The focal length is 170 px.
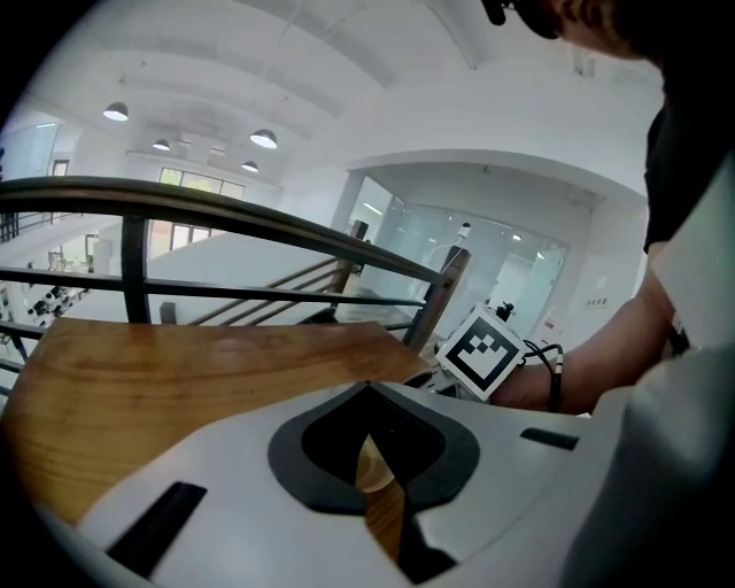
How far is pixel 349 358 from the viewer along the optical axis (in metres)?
0.452

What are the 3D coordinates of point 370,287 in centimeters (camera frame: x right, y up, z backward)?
(13.0, 20.4, -437.9)

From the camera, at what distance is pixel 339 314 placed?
2.501 meters

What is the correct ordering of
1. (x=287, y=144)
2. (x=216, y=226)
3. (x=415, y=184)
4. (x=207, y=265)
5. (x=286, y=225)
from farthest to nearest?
(x=287, y=144) > (x=415, y=184) > (x=207, y=265) > (x=286, y=225) > (x=216, y=226)

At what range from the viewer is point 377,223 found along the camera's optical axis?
158.11 inches

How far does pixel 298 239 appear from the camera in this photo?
0.463 meters

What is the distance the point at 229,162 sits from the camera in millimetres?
3769

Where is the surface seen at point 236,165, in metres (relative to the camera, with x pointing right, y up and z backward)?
(-4.038, 4.071, -3.912)

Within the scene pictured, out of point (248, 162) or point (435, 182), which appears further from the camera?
point (248, 162)

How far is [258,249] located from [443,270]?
71.93 inches

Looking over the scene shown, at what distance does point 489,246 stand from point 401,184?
7.475 ft

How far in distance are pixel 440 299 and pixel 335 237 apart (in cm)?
110.3

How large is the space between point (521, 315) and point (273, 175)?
7.946 meters

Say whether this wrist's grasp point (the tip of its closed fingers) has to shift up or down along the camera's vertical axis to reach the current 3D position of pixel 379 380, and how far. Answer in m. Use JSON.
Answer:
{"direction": "down", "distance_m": 0.160}

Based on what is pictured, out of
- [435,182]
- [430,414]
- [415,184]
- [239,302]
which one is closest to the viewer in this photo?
[430,414]

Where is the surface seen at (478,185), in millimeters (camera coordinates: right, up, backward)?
(1935, 1891, -2367)

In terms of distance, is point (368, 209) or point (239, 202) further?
point (368, 209)

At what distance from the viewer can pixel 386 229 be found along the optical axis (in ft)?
12.856

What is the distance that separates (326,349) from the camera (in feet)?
1.477

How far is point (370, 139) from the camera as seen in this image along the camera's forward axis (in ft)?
6.597

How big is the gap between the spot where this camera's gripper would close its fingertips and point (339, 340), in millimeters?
423

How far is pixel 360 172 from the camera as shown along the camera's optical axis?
2871 millimetres

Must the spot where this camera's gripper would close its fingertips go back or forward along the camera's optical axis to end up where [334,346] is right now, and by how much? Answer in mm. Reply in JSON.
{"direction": "forward", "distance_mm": 370}

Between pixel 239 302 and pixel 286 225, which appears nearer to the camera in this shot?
pixel 286 225

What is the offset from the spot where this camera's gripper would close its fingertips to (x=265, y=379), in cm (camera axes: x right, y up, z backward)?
(-19.8, -10.7, -17.7)

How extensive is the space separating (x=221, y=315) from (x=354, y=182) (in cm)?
302.3

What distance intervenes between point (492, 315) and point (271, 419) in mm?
184
